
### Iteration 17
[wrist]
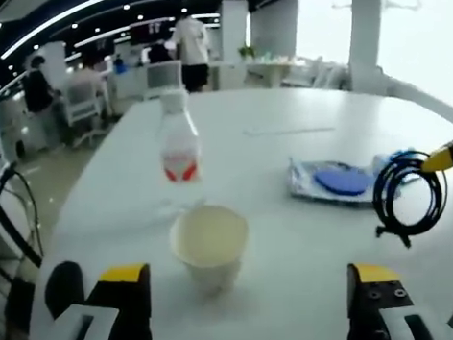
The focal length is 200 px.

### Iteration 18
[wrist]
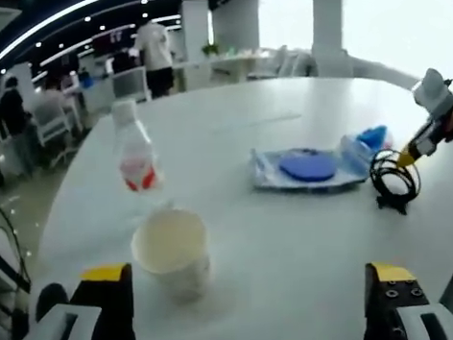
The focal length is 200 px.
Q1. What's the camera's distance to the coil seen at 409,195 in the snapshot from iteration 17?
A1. 11.4 inches

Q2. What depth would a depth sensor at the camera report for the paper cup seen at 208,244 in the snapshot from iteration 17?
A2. 6.8 inches

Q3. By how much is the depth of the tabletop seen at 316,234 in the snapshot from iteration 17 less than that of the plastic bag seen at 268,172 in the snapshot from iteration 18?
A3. 3.7 inches

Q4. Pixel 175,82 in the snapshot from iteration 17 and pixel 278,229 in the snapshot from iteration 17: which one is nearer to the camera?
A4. pixel 278,229 in the snapshot from iteration 17

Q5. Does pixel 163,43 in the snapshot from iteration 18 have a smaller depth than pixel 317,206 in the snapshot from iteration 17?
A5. no

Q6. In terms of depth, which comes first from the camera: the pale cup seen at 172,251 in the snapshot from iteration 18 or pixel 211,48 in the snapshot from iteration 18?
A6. the pale cup seen at 172,251 in the snapshot from iteration 18

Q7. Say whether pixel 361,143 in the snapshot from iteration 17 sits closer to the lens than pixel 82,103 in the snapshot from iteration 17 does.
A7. yes

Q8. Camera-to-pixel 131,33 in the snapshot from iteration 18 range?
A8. 89.7 inches

